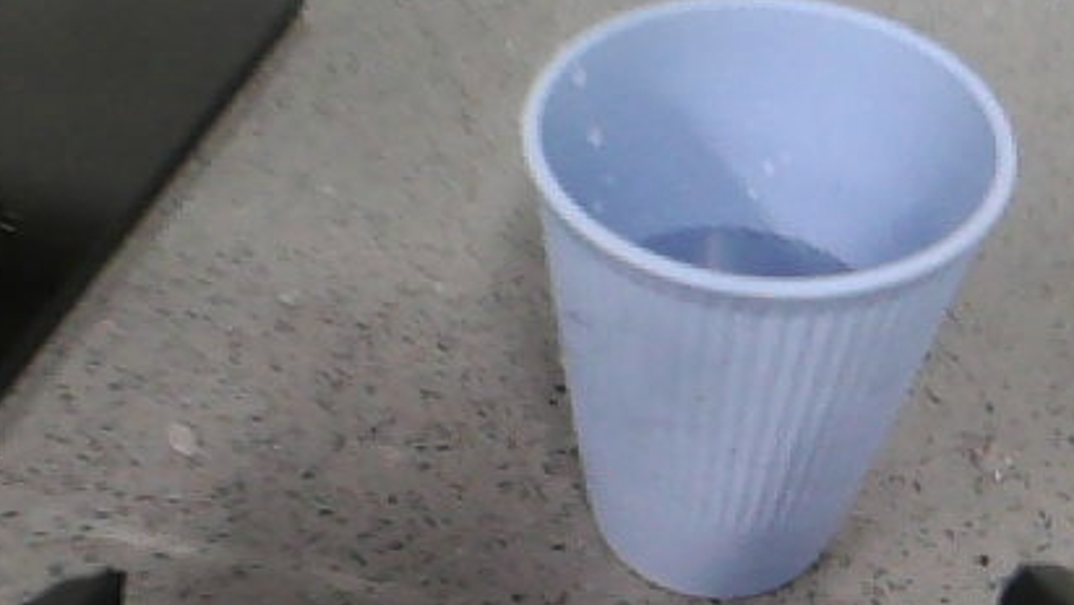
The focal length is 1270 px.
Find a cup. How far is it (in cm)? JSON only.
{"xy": [762, 295], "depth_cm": 18.8}
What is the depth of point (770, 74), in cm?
25.2
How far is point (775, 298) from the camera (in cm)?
18.8
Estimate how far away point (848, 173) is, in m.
0.249
